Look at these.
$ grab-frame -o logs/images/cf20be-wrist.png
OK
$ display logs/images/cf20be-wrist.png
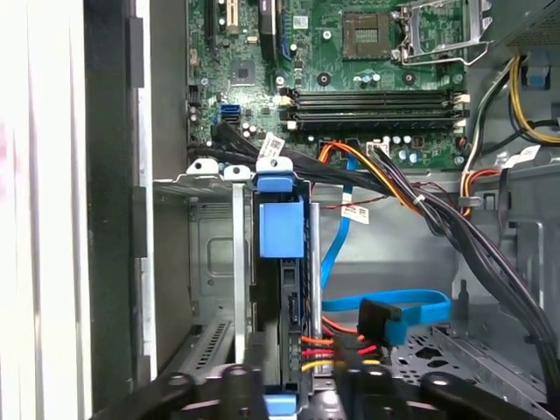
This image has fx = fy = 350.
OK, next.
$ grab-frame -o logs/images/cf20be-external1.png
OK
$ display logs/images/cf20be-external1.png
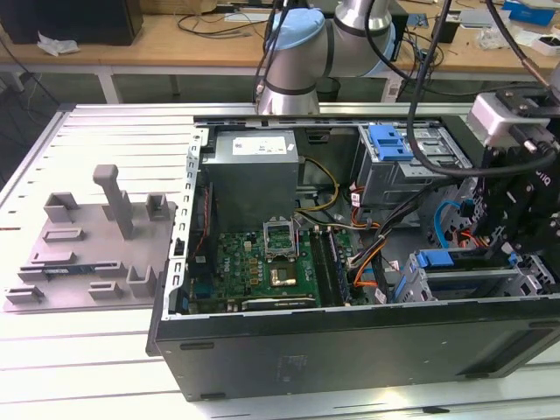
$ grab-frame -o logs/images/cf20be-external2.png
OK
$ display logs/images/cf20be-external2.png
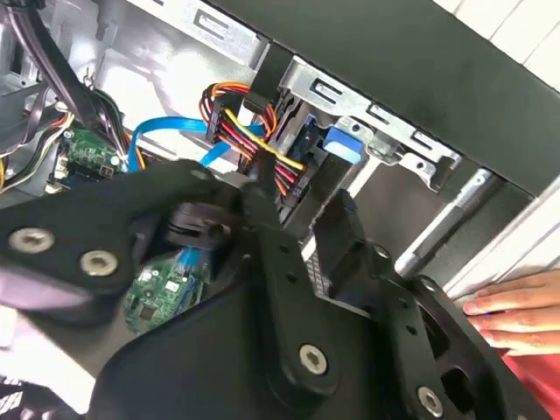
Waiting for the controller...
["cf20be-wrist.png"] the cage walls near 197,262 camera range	31.8 cm
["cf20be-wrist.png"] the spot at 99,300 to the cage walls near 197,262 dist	16.8 cm
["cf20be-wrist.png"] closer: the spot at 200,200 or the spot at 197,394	the spot at 197,394
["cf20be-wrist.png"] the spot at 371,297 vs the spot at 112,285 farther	the spot at 371,297
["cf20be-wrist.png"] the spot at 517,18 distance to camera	24.8 cm
